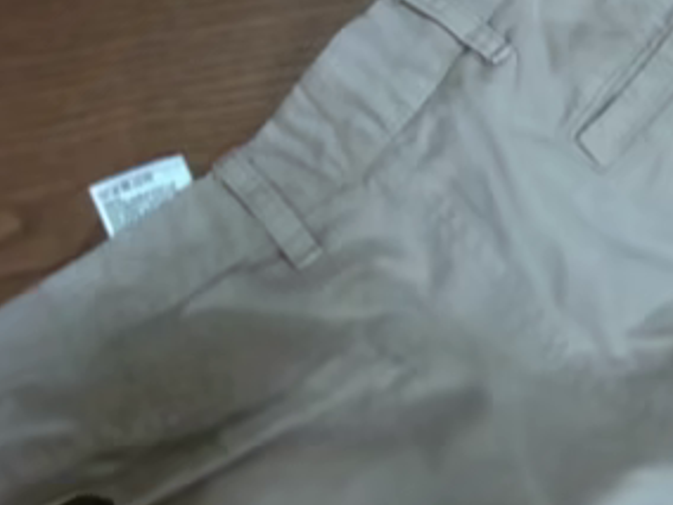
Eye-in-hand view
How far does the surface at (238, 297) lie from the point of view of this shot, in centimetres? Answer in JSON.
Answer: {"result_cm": 31.7}
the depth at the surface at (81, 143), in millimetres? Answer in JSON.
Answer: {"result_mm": 322}
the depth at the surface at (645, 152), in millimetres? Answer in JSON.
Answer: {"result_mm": 314}
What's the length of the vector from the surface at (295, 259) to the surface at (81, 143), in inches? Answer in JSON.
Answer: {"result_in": 3.6}
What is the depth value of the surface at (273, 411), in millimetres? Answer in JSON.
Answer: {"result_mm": 315}
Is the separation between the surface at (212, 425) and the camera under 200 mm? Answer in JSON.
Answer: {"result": false}
